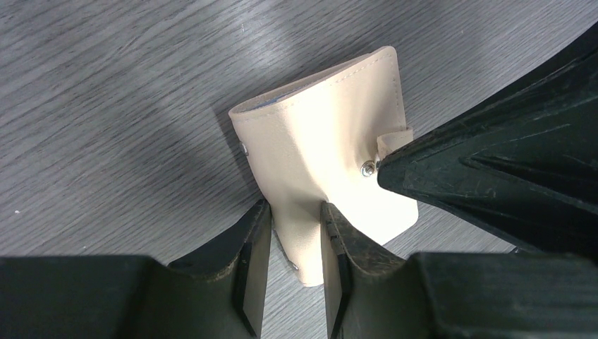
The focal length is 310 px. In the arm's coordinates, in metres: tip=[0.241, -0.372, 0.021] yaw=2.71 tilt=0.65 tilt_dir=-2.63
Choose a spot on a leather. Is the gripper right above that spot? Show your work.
Leather: pixel (332, 141)
Going straight down, the gripper lands at: (292, 207)
Gap right in the image ≈ 0.014 m
Gap up in the image ≈ 0.035 m
Image right, in the arm's axes = (cos(yaw), sin(yaw)) = (cos(2.71), sin(2.71)) = (-0.908, 0.418)
Image up, in the arm's axes = (-sin(yaw), cos(yaw)) = (-0.418, -0.908)
Move = gap right × image right + gap up × image up = 0.014 × (-0.908, 0.418) + 0.035 × (-0.418, -0.908) = (-0.027, -0.026) m
Goal = tip + move = (0.241, -0.372) + (-0.027, -0.026) = (0.214, -0.398) m
Length of the move = √((-0.027)² + (-0.026)²) = 0.037 m
Lined up (within 0.02 m)? 0.037 ≥ 0.02, so no
